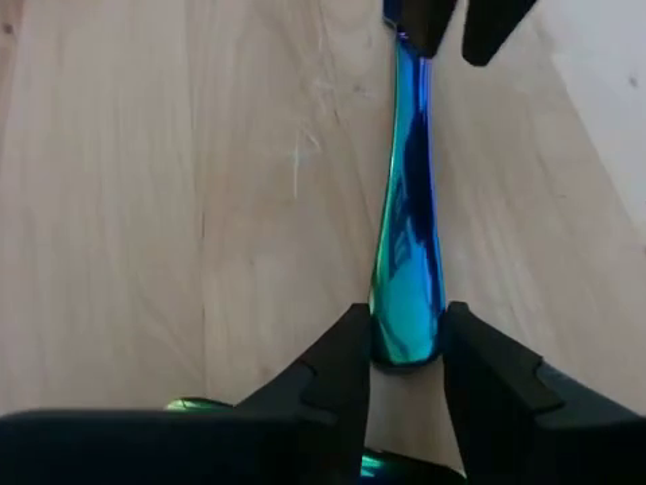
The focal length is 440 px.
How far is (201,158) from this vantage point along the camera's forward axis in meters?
0.105

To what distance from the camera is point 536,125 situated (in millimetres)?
126

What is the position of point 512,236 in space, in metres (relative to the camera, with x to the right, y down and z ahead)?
(0.049, -0.002, 0.109)

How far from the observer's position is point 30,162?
102 mm

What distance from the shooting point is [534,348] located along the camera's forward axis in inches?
3.86

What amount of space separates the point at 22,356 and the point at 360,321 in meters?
0.064

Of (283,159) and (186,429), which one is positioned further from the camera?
(283,159)

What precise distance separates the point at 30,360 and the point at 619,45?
20.2cm

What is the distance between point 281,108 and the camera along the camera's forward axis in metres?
0.114

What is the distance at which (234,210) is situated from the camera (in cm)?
10.0

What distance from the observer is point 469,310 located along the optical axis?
0.098 m

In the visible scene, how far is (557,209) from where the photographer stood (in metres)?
0.114

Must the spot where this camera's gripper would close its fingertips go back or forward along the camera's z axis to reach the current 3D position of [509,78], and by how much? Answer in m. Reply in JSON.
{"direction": "forward", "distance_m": 0.025}

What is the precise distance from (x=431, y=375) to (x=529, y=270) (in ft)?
0.124

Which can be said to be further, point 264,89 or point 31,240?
point 264,89

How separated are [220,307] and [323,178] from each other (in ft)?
0.127

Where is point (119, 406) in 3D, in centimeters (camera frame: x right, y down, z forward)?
(-3.8, 3.0, 8.4)

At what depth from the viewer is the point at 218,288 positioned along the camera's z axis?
0.304 feet

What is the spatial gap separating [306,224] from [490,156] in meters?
0.057

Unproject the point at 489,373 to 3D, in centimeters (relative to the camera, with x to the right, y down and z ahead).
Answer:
(2.8, 2.2, 7.0)

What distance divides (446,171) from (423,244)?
0.024 meters

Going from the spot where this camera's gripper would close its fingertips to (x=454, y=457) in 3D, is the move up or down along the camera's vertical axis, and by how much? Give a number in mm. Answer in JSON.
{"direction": "down", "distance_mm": 26}

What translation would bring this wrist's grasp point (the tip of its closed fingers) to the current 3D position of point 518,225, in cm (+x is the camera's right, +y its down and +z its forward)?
(3.1, -2.4, 0.3)

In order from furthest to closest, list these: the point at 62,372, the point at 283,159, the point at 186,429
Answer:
the point at 283,159 → the point at 62,372 → the point at 186,429

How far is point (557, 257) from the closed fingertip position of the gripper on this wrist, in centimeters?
4.3

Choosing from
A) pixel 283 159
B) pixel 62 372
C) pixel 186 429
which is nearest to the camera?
pixel 186 429

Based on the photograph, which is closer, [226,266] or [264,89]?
[226,266]
